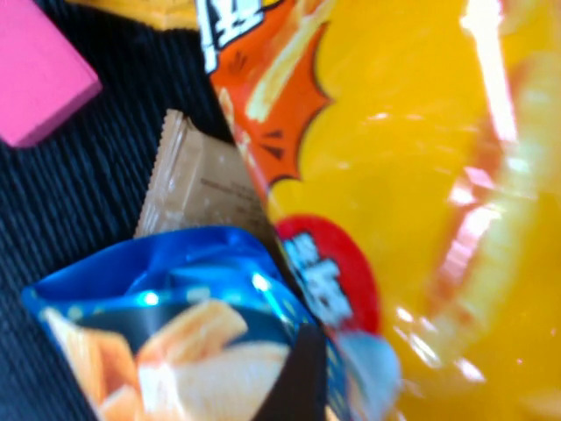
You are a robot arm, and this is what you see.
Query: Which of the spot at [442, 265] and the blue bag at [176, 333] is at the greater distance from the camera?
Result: The blue bag at [176, 333]
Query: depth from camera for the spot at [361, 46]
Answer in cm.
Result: 12.5 centimetres
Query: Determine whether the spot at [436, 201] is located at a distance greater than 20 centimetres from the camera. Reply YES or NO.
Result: NO
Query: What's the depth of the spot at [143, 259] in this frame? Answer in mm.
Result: 177 millimetres
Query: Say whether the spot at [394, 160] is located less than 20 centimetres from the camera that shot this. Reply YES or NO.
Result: YES
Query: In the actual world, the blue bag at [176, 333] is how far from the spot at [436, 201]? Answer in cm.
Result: 7.6 centimetres
